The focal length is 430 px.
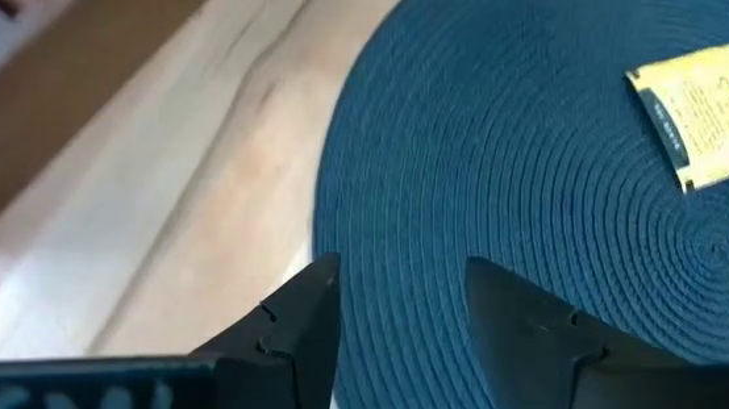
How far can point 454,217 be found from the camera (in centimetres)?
18.4

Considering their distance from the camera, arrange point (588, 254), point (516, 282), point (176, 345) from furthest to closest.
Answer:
point (588, 254) > point (176, 345) > point (516, 282)

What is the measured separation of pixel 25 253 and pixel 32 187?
25 millimetres

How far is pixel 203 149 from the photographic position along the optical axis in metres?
0.18

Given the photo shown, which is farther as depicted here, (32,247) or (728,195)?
(728,195)

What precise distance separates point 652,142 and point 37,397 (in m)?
0.25

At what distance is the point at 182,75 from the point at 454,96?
0.397ft

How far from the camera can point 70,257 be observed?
0.16 m

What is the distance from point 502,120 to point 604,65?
6.9cm

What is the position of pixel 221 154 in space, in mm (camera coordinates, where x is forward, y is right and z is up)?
(176, -59, 21)

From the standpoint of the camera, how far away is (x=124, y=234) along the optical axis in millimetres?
164

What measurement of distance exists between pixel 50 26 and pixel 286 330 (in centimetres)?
13.3

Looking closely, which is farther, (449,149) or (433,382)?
(449,149)

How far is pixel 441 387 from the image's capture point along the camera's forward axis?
16.8 cm

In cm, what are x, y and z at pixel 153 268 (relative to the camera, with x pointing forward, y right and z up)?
(16.3, -8.0, -2.4)

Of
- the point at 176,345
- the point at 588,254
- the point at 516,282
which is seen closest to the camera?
the point at 516,282

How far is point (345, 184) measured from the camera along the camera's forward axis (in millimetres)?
181

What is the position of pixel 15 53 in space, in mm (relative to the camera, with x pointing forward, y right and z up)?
(128, -106, 46)

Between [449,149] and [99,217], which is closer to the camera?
[99,217]

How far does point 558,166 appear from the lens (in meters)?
0.20

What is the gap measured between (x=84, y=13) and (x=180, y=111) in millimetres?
47

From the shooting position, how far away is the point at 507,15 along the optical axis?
21.2 cm

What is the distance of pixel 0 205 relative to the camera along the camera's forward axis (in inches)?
6.19
